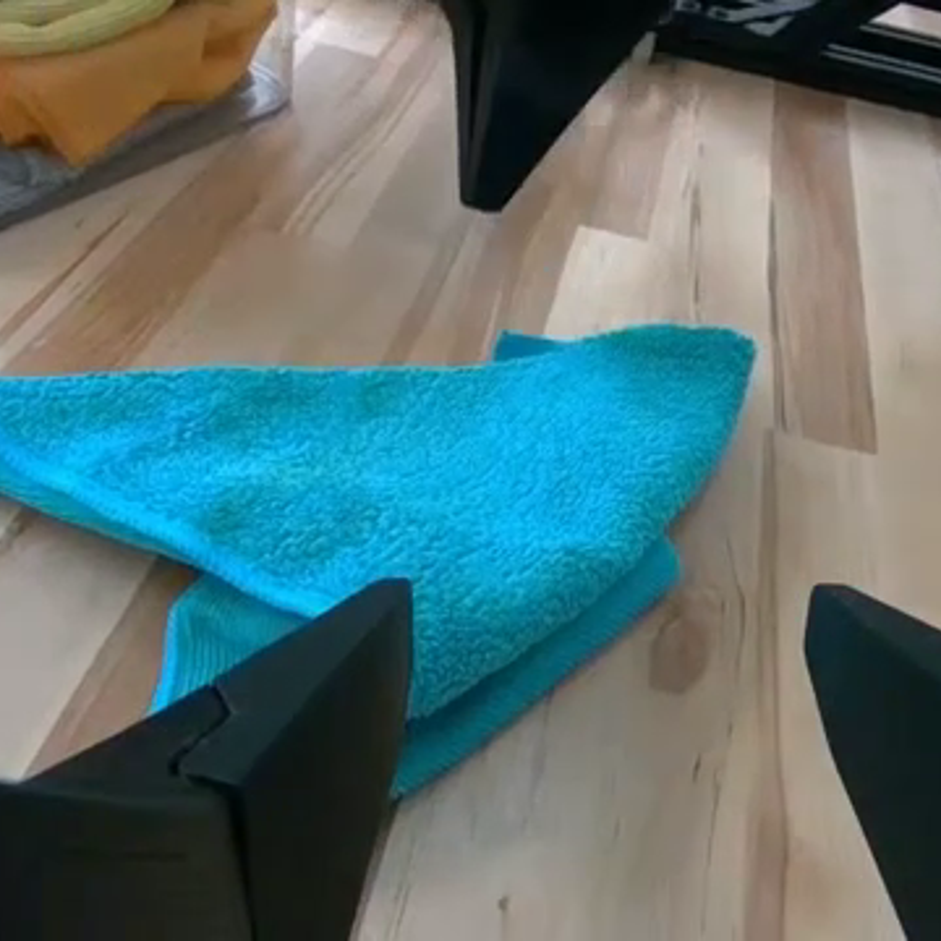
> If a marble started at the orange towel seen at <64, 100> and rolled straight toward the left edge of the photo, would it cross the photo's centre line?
no
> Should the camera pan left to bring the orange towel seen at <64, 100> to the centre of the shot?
yes
